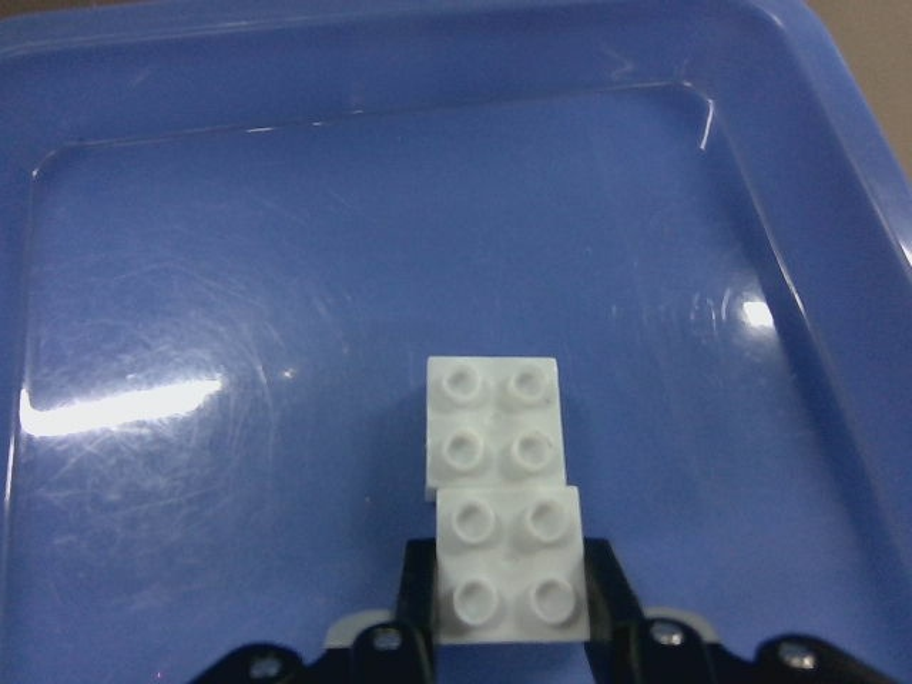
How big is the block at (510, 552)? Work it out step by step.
Real size ≈ 3.1 cm
Endpoints: (510, 489), (512, 642)
Apparent size = √((512 − 510)² + (642 − 489)²) = 153 px
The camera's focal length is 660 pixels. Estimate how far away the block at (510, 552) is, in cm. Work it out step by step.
Distance from the camera = focal length × real size / apparent size = 660 × 3.1 / 153 = 13.4 cm
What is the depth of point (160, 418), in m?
0.174
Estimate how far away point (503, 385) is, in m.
0.160
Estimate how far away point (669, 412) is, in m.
0.182
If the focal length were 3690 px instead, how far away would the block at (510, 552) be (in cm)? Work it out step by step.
Distance from the camera = focal length × real size / apparent size = 3690 × 3.1 / 153 = 74.8 cm
